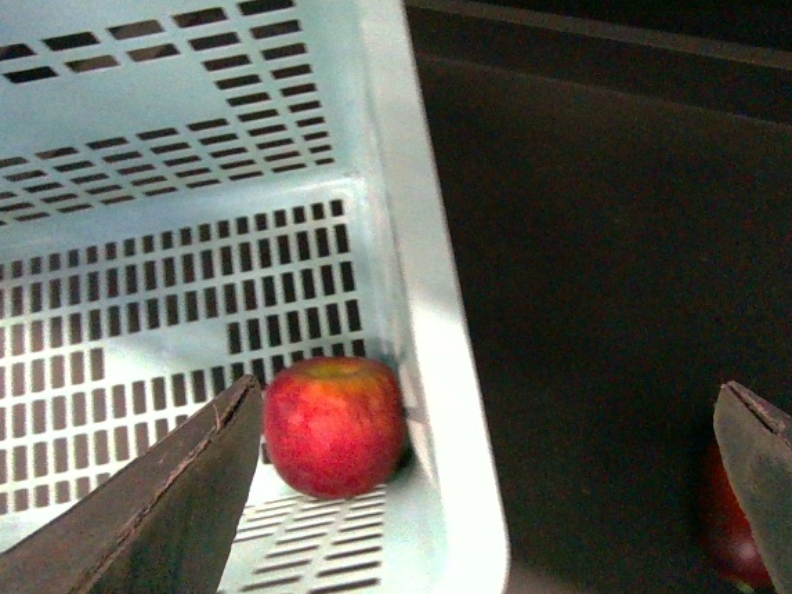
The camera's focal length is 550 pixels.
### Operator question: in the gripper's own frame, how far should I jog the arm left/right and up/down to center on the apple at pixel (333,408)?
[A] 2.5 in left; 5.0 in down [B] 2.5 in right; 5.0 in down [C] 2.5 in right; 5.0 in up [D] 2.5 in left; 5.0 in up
[A]

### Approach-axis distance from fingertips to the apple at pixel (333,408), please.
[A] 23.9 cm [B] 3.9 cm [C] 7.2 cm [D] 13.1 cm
[D]

